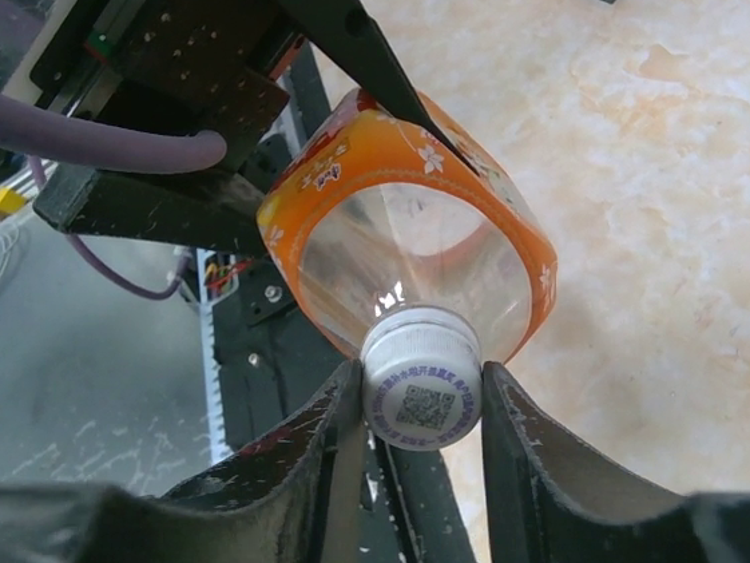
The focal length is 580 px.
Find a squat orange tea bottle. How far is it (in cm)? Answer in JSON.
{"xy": [411, 249], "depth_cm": 16.8}
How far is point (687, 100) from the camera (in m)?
0.377
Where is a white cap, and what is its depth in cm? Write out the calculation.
Position in the image: (419, 345)
Opposite edges: (421, 306), (421, 449)
Size in the image = 449 − 306 = 143 px
Real size ≈ 3.5 cm
Depth = focal length × real size ÷ size in the image = 580 × 3.5 ÷ 143 = 14.2 cm
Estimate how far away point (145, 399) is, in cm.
47.5
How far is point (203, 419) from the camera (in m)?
0.436
